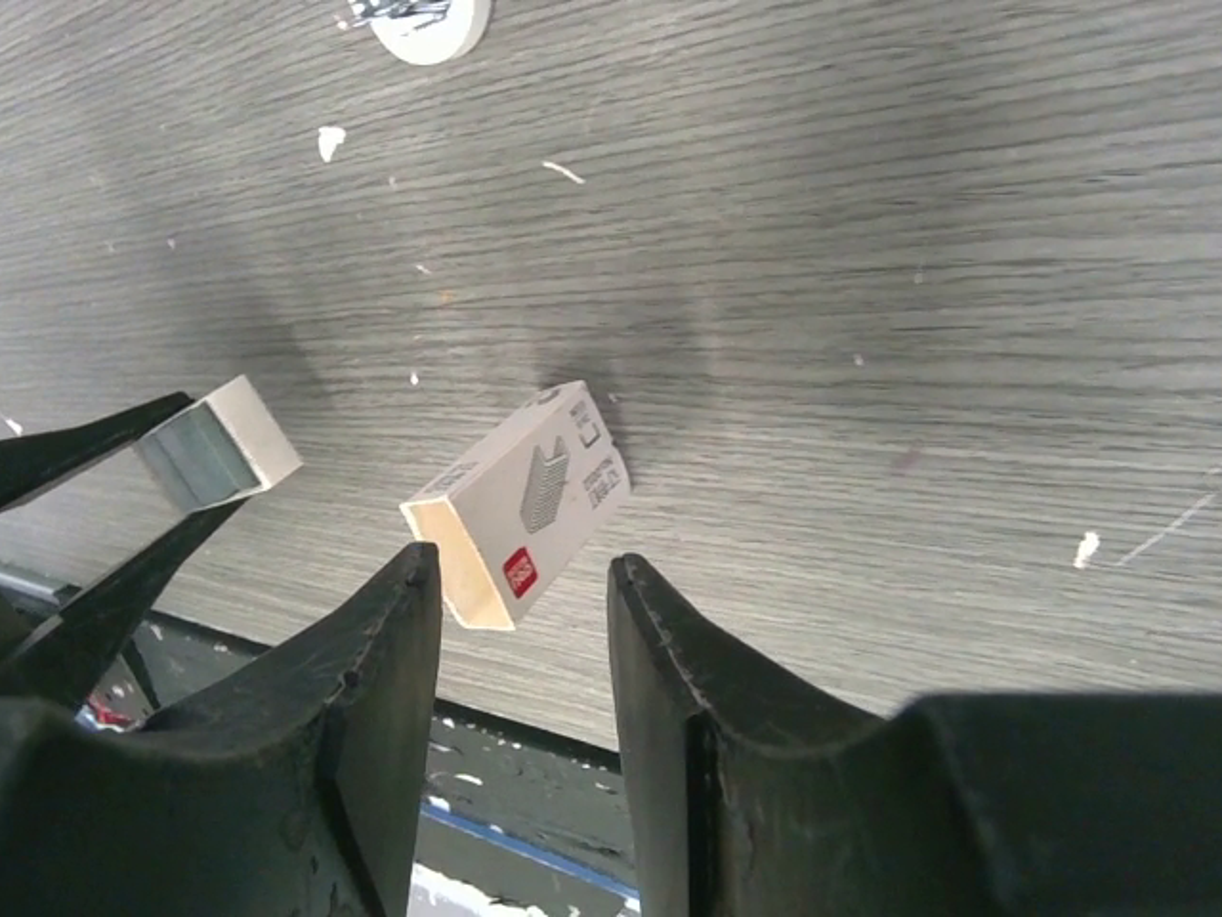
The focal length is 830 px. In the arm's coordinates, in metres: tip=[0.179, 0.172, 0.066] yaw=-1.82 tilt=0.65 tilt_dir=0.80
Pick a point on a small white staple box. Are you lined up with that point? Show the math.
Small white staple box: pixel (510, 511)
Spot straight below the gripper: (661, 435)
Gap right in the picture ≈ -0.014 m
Gap up in the picture ≈ -0.002 m
Picture right, in the arm's axes = (cos(yaw), sin(yaw)) = (cos(-1.82), sin(-1.82)) = (-0.247, -0.969)
Picture up, in the arm's axes = (-sin(yaw), cos(yaw)) = (0.969, -0.247)
Move = gap right · picture right + gap up · picture up = -0.014 · (-0.247, -0.969) + (-0.002) · (0.969, -0.247) = (0.002, 0.014) m
New position = tip + move = (0.179, 0.172) + (0.002, 0.014) = (0.181, 0.186) m
Distance to move = √(0.002² + 0.014²) = 0.014 m
Lined up (within 0.02 m)? 0.014 < 0.02, so yes
